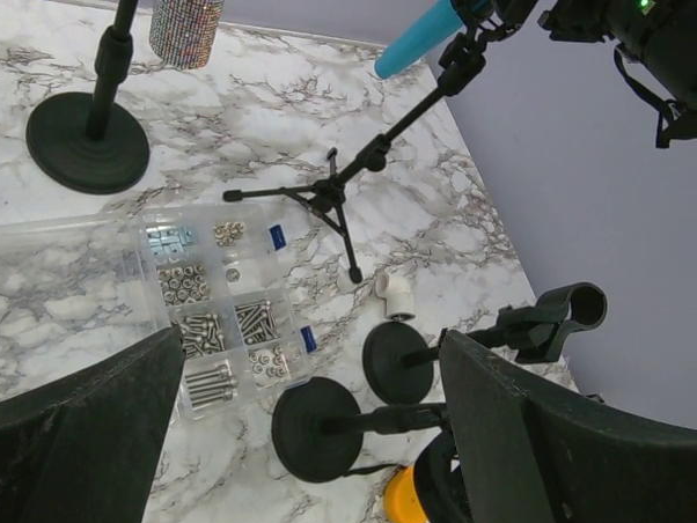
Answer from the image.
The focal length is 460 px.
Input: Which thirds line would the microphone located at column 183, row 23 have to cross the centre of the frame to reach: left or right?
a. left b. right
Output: b
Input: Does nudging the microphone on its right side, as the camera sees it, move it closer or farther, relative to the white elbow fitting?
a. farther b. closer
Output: a
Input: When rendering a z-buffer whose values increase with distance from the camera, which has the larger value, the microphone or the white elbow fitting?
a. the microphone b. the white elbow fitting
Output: b
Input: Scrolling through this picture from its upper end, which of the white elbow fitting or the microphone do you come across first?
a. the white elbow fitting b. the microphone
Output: b
